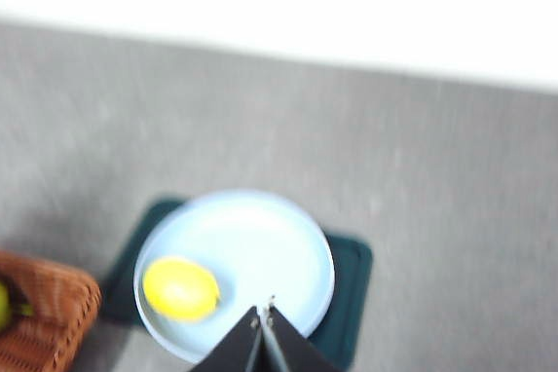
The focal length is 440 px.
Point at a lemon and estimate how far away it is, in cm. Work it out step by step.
Position in the image: (180, 288)
Opposite edges: (142, 276), (217, 304)
Span in the image = sqrt((217 - 142)^2 + (304 - 276)^2) = 80 px
Physical span ≈ 7.5 cm
Depth = focal length * physical span / span in the image = 440 * 7.5 / 80 = 41.2 cm
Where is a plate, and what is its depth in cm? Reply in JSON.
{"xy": [255, 243], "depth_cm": 47.6}
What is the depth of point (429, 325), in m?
0.425
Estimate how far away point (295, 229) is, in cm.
47.2
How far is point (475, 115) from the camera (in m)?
0.602
